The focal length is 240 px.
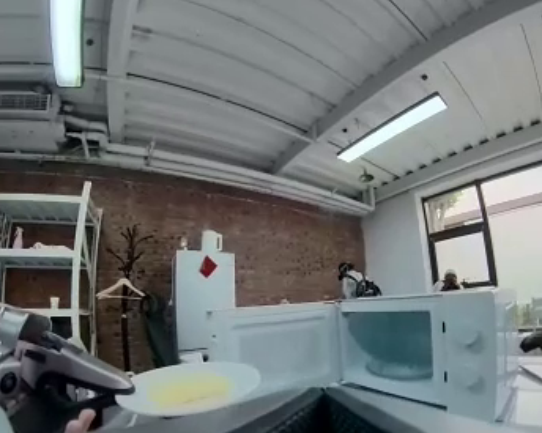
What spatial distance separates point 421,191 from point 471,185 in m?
0.741

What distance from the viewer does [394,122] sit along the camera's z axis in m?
1.814

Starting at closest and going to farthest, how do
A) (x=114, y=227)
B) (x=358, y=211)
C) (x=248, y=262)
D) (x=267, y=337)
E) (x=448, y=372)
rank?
(x=448, y=372) < (x=267, y=337) < (x=114, y=227) < (x=248, y=262) < (x=358, y=211)

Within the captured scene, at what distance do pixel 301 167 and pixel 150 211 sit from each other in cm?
193.7

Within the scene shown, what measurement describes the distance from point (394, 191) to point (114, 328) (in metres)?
3.988

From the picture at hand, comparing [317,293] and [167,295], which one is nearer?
[167,295]

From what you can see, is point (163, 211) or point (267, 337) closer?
point (267, 337)

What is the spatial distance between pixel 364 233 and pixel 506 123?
266.8 cm

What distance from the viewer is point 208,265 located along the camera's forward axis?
6.595ft

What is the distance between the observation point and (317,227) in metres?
3.498

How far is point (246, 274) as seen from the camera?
277.3 centimetres

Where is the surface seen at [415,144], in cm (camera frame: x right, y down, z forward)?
(170.8, -96.7, 259.6)

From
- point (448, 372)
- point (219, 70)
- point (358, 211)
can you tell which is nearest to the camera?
point (448, 372)

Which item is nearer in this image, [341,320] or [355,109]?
[341,320]

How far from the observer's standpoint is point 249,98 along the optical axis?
86.13 inches

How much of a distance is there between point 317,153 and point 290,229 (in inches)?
41.53

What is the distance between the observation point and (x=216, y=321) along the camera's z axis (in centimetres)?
47.8

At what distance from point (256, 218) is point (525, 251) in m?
3.404

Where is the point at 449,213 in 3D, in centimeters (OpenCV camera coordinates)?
(250.4, -15.1, 280.9)

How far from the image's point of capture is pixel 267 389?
0.453m

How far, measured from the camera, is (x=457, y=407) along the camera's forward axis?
241mm

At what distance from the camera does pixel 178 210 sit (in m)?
2.657

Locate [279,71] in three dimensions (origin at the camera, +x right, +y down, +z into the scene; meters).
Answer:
(0.032, -1.197, 1.905)
